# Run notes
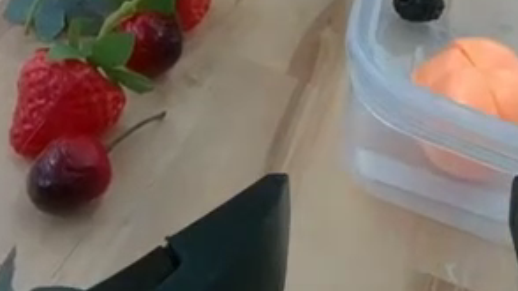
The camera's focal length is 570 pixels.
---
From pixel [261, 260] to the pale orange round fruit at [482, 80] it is 14.2 cm.
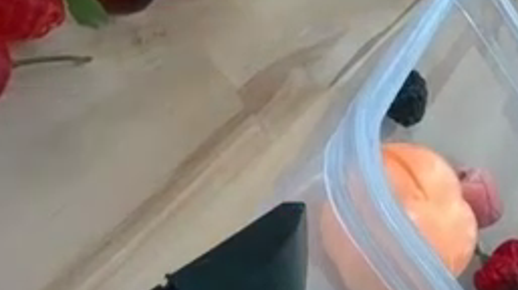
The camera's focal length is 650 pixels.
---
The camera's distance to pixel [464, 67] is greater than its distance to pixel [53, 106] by 20.0 cm.
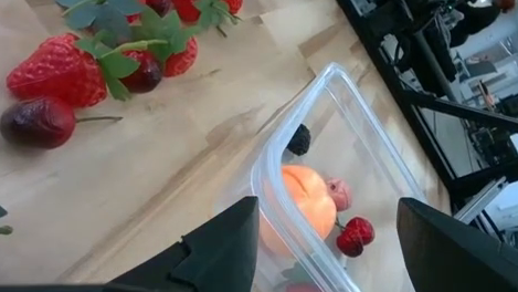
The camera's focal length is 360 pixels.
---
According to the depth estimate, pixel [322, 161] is 34.3 cm from the camera.
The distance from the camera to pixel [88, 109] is 18.1 cm.
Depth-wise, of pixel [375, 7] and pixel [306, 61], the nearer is pixel [306, 61].
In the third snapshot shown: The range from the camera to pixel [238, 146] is 25.6 cm.
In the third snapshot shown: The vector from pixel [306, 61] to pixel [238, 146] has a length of 19.8 cm.
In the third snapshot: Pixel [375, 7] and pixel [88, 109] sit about 59.2 cm from each other.
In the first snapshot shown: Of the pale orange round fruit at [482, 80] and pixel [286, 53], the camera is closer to the pale orange round fruit at [482, 80].
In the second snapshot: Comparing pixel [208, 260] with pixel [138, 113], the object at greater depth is pixel [138, 113].
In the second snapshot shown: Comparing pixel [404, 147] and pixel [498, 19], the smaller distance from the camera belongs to pixel [404, 147].
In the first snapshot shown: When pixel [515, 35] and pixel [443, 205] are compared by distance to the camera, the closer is pixel [443, 205].
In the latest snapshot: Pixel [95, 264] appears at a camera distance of 15.4 cm.
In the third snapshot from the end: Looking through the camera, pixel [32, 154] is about 18.9 cm away.
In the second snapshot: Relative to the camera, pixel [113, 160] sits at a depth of 19.0 cm.
